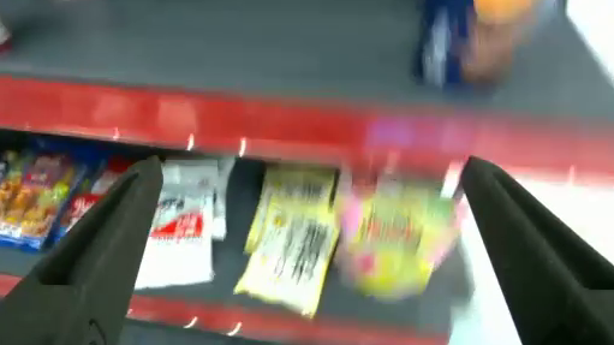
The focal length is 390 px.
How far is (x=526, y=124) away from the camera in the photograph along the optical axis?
0.915ft

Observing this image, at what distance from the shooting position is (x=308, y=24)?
0.36 m

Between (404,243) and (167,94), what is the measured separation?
39.8cm

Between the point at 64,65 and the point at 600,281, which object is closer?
the point at 600,281

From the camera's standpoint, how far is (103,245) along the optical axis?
0.285ft

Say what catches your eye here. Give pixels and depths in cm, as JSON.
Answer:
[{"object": "blue can", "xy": [474, 22], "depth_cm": 25.0}]

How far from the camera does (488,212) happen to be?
114 mm

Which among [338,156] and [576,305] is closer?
[576,305]

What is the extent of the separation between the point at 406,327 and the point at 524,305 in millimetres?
559

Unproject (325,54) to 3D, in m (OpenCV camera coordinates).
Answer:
(0.015, -0.095, 0.325)

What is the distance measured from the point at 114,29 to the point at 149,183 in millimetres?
295

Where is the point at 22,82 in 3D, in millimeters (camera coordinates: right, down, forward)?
(-217, -69, 291)

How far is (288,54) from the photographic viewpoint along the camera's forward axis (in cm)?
32.4

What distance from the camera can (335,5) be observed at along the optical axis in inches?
15.29

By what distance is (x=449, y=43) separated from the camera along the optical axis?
0.864ft

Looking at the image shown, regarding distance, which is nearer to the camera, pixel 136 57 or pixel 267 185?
pixel 136 57

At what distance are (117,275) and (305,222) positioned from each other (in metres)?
0.60

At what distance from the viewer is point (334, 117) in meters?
0.28
